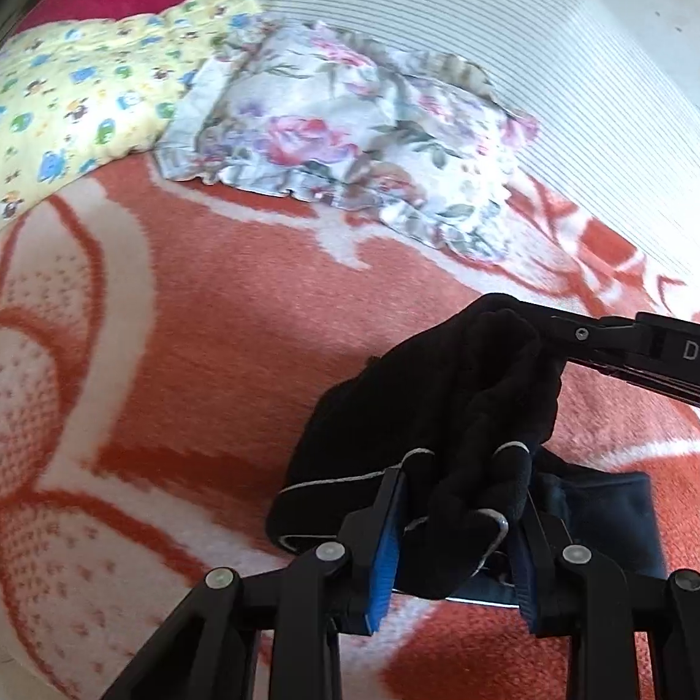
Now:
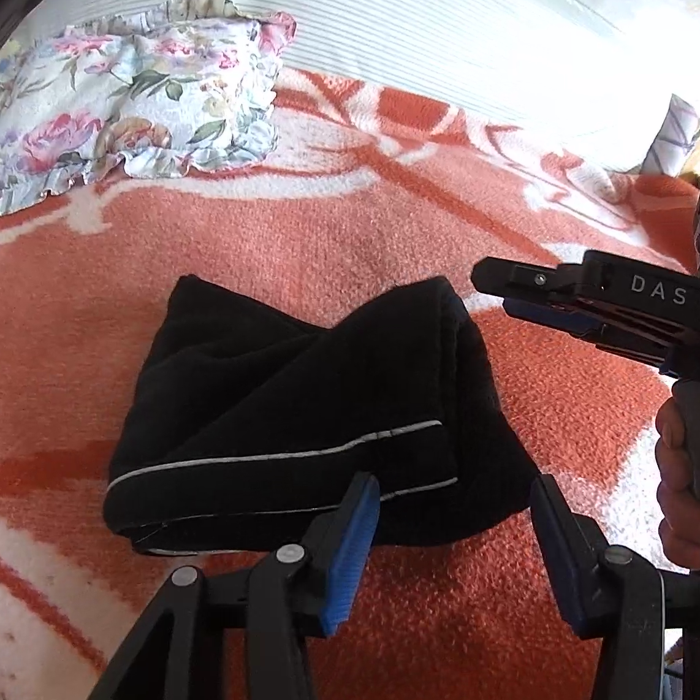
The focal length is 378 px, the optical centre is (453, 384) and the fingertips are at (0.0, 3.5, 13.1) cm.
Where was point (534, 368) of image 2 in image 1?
[670, 502]
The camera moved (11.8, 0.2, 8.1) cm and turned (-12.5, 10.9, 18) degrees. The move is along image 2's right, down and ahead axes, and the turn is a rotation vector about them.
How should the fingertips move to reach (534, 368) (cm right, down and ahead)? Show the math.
In image 1: (670, 502)
Lens distortion: too large to triangulate
Depth by eye ≈ 29.5 cm
Right of the camera = (x − centre x) × depth / focal length = (534 − 453) × 29.5 / 378 = 6.3 cm
Down from the camera = (y − centre y) × depth / focal length = (368 − 384) × 29.5 / 378 = -1.2 cm
Offset = (right, down, depth) − fingertips = (6.3, -1.2, 29.5) − (0.0, 3.5, 13.1) = (6.3, -4.7, 16.4) cm
If I closed now, would that point be between the fingertips? no
